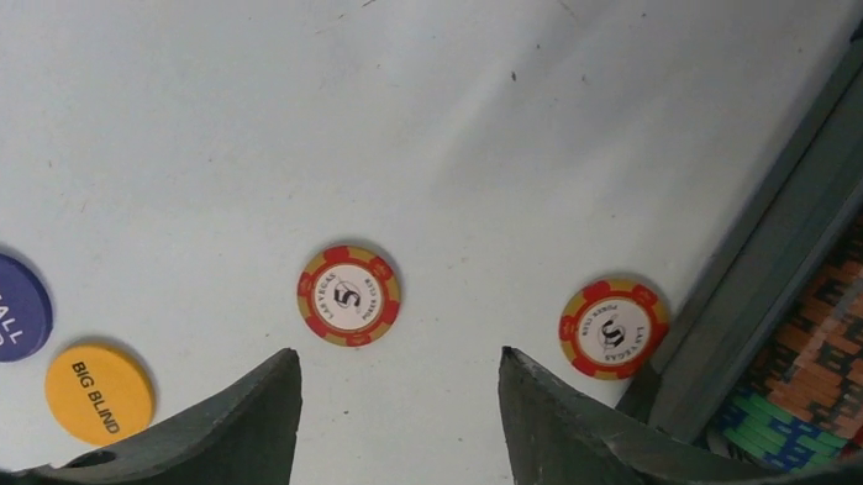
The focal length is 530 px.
depth at the chip at (347,283) - 20.5cm
true width of the chip at (347,283) - 4.0cm
